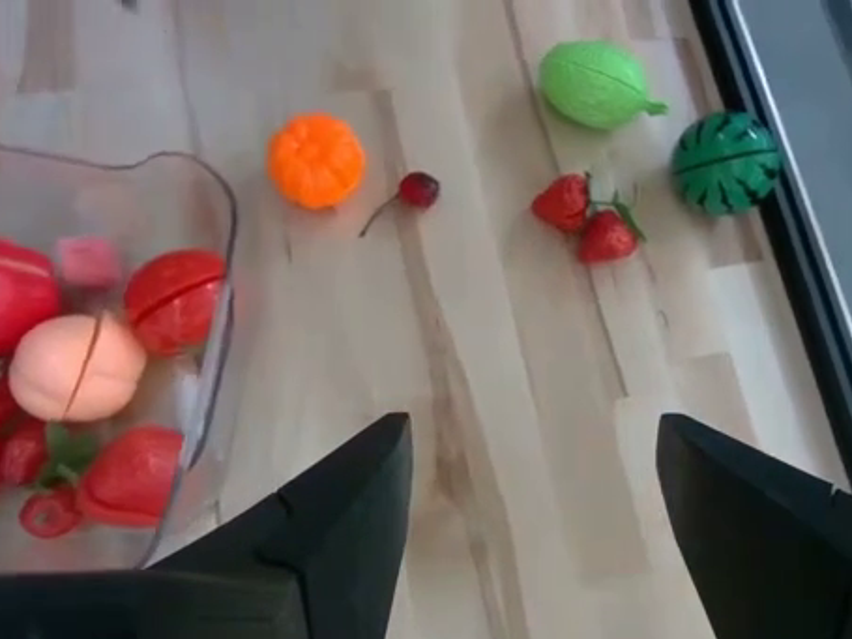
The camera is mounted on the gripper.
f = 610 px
1. In a left-right flipped copy of this picture, which side would the cherry at <418, 186> be on relative to the light green fruit at <590, 74>, left or right?
Right.
2. From the camera, which is not to the right of the other, the light green fruit at <590, 74> or the striped dark green watermelon?
The light green fruit.
3. If the image were mistakenly rotated a full 360 degrees, which side of centre would the striped dark green watermelon land on, right or left?
Right.
